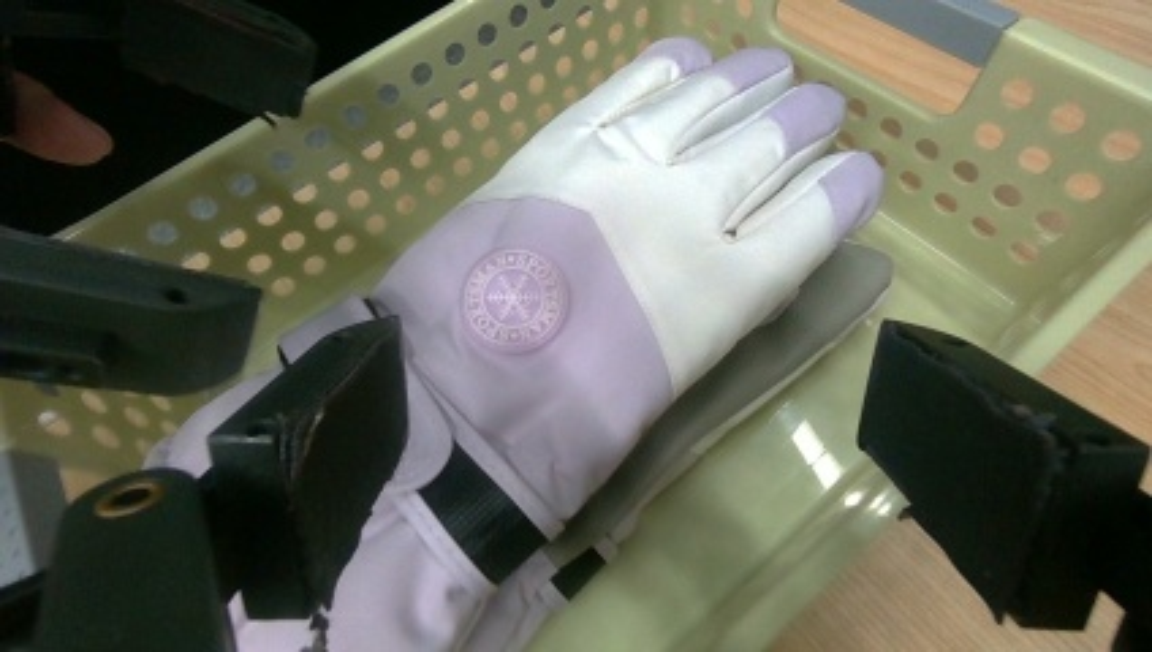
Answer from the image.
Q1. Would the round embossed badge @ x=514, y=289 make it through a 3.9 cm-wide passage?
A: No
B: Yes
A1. B

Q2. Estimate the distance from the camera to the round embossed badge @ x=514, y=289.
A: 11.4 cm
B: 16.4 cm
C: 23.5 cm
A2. B

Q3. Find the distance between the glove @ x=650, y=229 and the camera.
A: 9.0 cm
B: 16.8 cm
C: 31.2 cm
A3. B

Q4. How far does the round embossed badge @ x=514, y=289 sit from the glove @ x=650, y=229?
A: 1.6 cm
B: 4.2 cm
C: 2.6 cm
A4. B

